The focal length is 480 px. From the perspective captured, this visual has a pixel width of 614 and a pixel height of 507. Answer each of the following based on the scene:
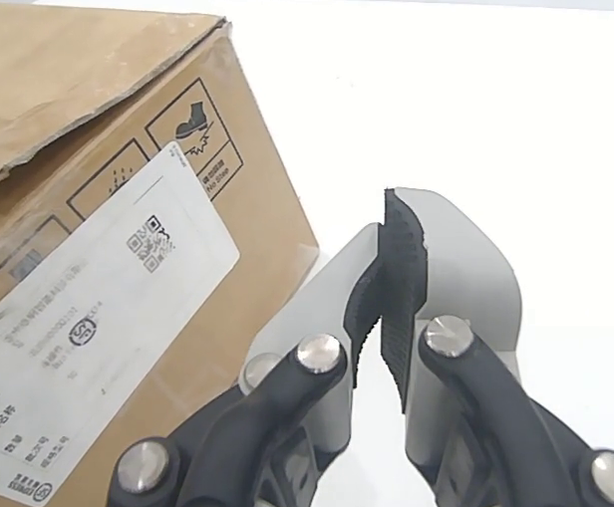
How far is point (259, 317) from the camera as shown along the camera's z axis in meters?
0.28

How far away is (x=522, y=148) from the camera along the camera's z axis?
0.33m

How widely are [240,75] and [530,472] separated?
19.9 centimetres

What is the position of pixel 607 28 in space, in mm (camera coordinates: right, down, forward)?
(268, -205, 381)

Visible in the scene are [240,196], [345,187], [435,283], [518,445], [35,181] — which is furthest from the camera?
[345,187]

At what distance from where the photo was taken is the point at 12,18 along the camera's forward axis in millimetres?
254

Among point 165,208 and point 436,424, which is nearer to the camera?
point 436,424

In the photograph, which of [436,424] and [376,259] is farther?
[376,259]

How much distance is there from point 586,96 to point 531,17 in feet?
0.44

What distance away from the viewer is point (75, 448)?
20.0 centimetres

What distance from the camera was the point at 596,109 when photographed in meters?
0.33

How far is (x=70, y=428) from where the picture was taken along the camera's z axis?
0.20m

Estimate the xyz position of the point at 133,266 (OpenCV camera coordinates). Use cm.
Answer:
(-6.7, 0.5, 19.8)

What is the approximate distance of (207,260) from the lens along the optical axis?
9.13 inches

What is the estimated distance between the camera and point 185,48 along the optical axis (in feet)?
0.63

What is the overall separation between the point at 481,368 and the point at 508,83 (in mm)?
363

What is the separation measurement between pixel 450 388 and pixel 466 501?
0.02m

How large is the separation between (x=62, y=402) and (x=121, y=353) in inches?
1.01

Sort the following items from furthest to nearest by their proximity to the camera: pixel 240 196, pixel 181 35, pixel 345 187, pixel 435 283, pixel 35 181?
1. pixel 345 187
2. pixel 240 196
3. pixel 181 35
4. pixel 35 181
5. pixel 435 283

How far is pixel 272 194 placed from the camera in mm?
261

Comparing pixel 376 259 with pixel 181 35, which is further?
pixel 181 35

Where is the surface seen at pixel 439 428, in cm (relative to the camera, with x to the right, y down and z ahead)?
(2.3, 3.2, 8.6)

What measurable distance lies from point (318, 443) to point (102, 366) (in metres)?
0.14
